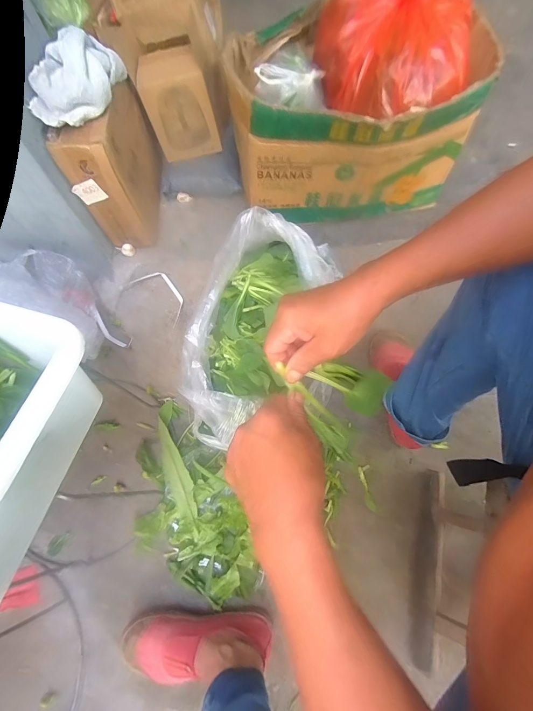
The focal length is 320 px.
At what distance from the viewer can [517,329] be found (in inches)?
12.12

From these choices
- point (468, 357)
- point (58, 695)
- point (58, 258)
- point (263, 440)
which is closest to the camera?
point (263, 440)

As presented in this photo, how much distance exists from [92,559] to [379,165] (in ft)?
2.885

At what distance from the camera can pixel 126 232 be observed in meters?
0.705

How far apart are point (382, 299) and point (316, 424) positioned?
0.427 ft

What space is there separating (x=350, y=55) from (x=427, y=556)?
0.852m

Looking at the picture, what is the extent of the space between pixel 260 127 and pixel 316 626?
61.7cm

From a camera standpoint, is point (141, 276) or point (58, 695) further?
point (141, 276)

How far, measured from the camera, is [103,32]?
0.712m

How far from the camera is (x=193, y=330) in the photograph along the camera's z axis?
55.5cm

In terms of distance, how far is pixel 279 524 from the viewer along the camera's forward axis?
211 millimetres

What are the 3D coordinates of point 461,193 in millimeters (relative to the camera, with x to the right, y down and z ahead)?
(530, -441, 863)

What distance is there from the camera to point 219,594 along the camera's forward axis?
0.519m

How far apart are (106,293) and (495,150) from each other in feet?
3.668

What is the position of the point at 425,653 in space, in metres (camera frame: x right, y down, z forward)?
(0.242, 0.453, 0.482)

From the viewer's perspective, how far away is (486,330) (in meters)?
0.336

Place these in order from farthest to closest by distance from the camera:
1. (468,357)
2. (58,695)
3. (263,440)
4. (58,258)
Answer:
(58,258)
(58,695)
(468,357)
(263,440)

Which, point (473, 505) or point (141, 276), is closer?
point (473, 505)

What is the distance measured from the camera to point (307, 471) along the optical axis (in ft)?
0.740

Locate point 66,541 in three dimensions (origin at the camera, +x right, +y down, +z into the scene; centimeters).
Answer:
(-35.5, 33.0, 56.2)

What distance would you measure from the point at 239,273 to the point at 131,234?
289 millimetres

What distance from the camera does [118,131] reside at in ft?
1.939

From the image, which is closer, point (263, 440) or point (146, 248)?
point (263, 440)
